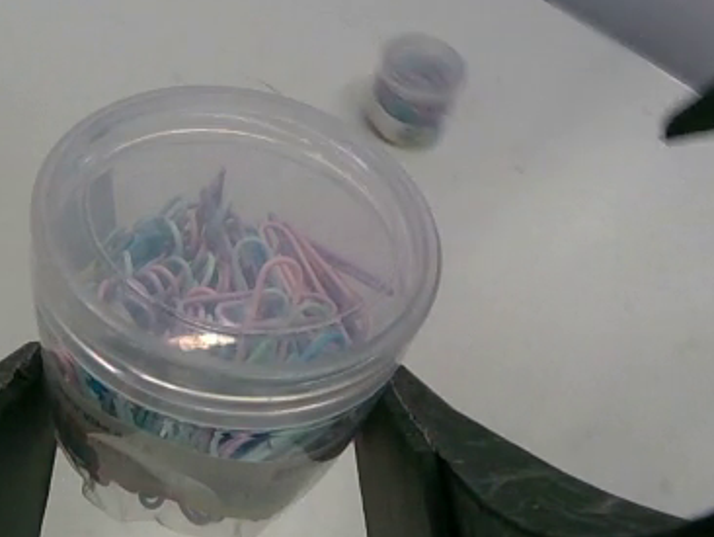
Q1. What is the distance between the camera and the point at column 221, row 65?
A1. 56.8 cm

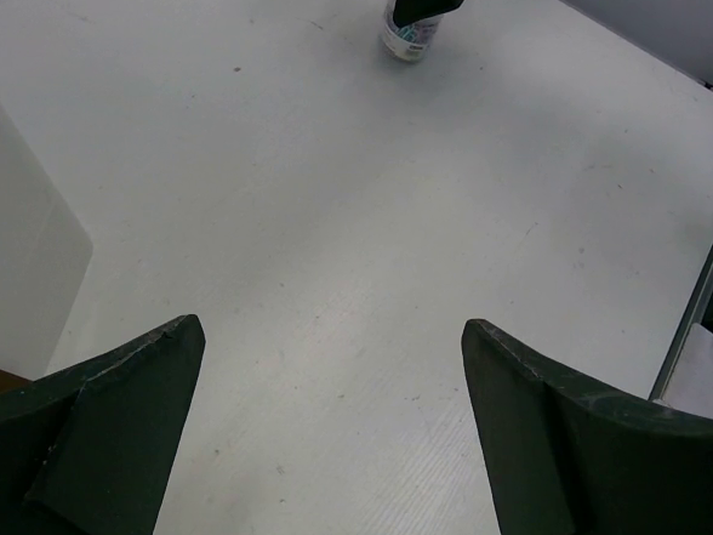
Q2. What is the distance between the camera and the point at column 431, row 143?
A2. 47.6 cm

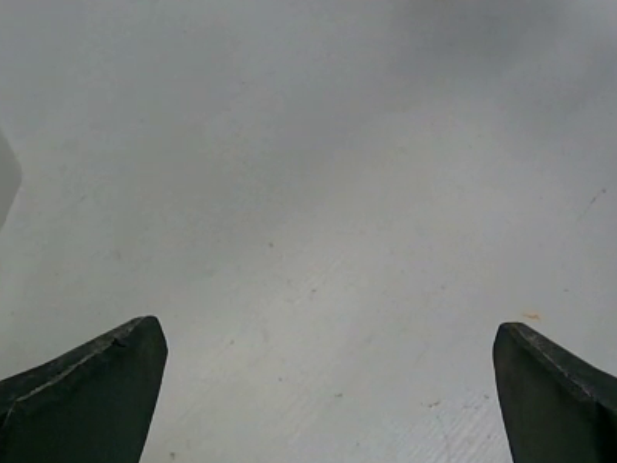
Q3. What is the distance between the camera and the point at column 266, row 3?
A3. 45.3 cm

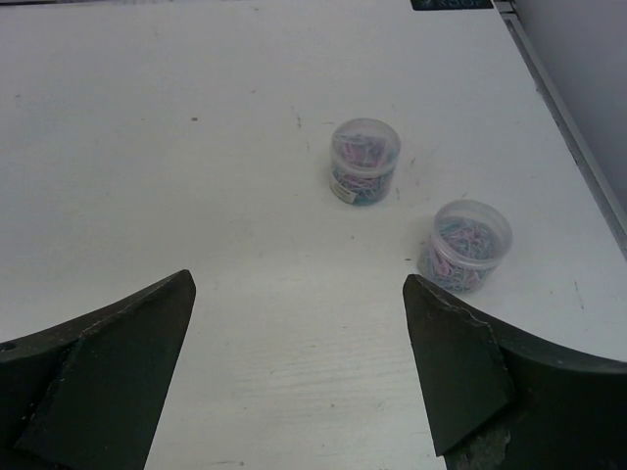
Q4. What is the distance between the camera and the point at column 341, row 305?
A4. 31.4 cm

